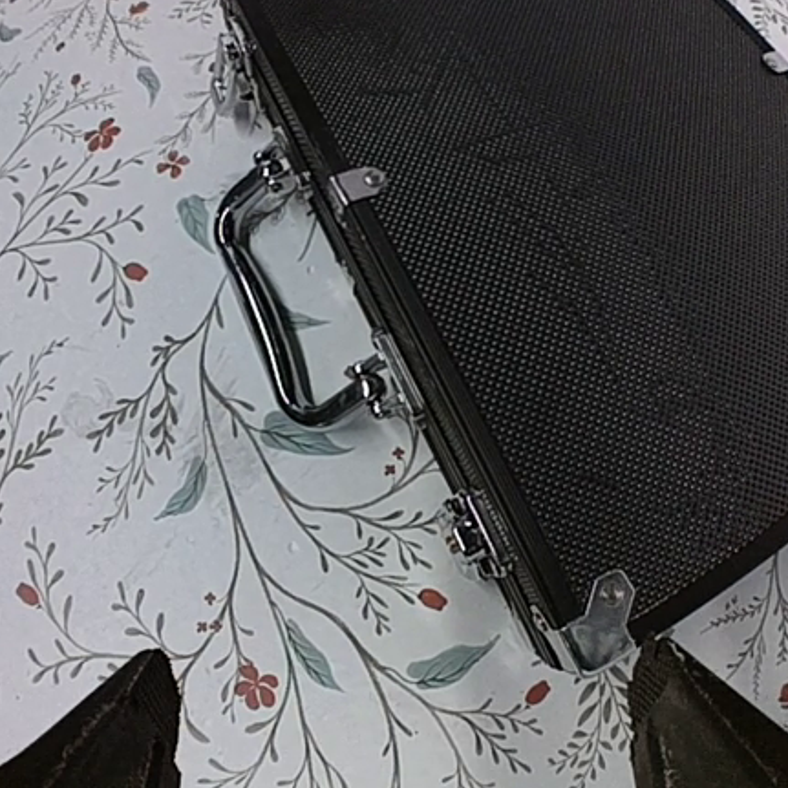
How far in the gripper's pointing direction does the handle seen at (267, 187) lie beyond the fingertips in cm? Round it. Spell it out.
nineteen centimetres
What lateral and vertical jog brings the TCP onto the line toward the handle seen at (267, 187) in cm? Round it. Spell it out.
five centimetres left, five centimetres up
